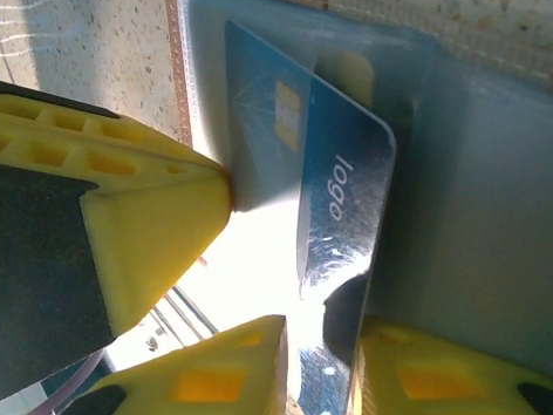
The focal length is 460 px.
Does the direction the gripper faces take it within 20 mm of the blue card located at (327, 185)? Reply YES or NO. NO
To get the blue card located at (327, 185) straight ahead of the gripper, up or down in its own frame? up
